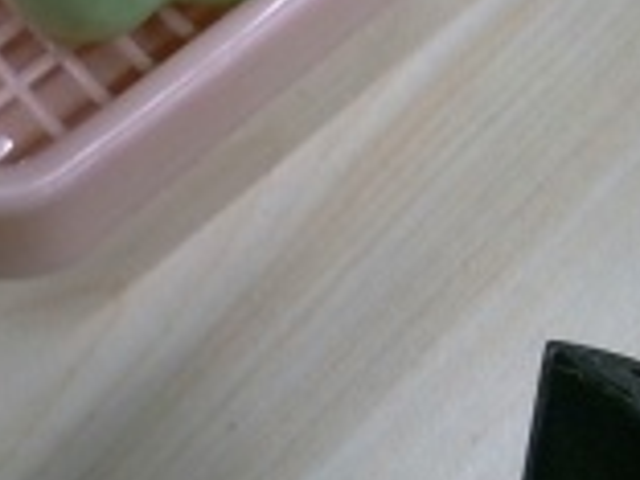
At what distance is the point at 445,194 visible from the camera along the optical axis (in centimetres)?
18.3

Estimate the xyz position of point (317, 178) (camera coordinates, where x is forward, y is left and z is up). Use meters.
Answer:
(0.177, 0.001, 0.012)

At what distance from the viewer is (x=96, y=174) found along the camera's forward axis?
0.439ft

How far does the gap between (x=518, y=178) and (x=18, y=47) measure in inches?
3.92

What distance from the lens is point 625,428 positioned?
0.088m

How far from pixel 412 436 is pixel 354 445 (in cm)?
1.1

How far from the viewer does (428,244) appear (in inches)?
7.06

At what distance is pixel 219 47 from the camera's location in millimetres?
142

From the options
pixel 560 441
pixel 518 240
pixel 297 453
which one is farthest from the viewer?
pixel 518 240

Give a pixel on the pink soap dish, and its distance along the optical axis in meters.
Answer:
(67, 96), 0.154 meters

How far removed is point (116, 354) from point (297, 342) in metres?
0.034

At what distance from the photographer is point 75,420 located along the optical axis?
15.2 cm

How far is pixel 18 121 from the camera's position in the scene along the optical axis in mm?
152

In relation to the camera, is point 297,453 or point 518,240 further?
point 518,240

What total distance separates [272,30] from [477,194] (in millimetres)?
59

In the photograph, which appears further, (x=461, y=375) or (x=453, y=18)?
(x=453, y=18)

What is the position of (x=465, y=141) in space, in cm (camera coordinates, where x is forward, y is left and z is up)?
(18.7, -2.7, 1.9)

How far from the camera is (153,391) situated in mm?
157
